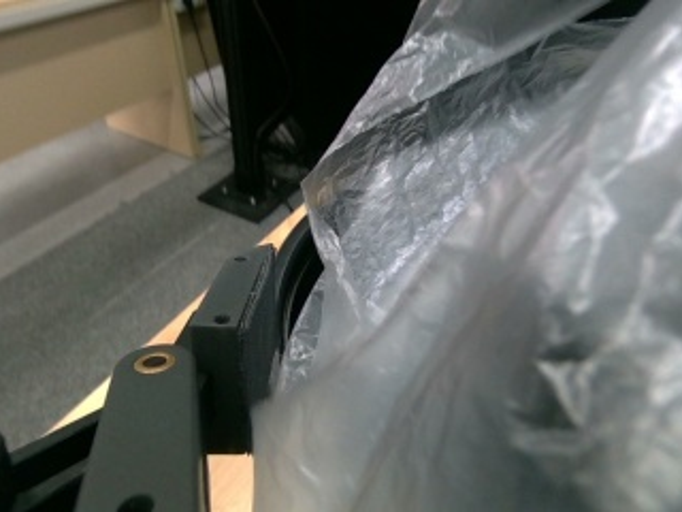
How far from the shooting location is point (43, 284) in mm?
1459

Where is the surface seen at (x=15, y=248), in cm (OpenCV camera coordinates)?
(-114.3, -2.6, 158.2)

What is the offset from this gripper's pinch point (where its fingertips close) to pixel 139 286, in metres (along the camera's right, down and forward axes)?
(-0.650, 0.092, 1.343)

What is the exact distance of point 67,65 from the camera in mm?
1459

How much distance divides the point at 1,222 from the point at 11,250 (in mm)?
196

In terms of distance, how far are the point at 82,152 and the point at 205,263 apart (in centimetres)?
104.5

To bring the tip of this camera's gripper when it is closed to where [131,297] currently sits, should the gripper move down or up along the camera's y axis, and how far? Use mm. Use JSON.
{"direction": "down", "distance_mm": 123}

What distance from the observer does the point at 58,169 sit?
1970 millimetres

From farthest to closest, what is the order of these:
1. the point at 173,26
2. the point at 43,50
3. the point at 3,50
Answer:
1. the point at 173,26
2. the point at 43,50
3. the point at 3,50

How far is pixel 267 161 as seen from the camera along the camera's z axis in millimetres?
1912

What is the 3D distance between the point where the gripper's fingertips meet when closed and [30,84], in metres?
1.681

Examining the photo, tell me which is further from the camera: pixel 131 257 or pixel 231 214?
pixel 231 214

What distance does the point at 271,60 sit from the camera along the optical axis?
5.070ft

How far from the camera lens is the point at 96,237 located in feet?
5.371

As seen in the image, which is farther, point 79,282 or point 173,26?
point 173,26

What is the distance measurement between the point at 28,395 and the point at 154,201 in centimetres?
86.5

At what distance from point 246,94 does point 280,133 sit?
382 mm

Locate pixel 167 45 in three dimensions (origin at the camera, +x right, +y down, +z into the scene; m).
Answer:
(-0.675, -0.816, 1.769)

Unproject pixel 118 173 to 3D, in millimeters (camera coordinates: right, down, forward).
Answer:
(-957, -352, 1953)

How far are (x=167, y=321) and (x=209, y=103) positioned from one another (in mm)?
1218

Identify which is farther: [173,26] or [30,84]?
[173,26]

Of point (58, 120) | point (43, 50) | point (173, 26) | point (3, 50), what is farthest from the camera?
point (173, 26)

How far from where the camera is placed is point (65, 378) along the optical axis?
1203mm

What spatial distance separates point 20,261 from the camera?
60.41 inches

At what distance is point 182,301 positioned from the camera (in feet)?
4.641

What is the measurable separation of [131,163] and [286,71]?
889mm
